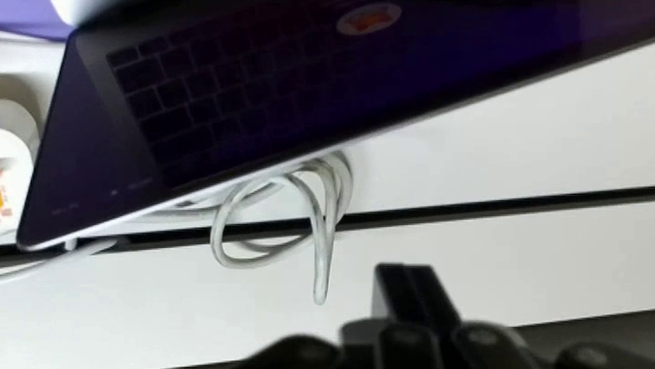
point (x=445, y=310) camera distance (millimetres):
143
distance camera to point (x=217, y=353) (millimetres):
619
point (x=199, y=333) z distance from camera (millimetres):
596
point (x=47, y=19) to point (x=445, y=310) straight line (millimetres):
337
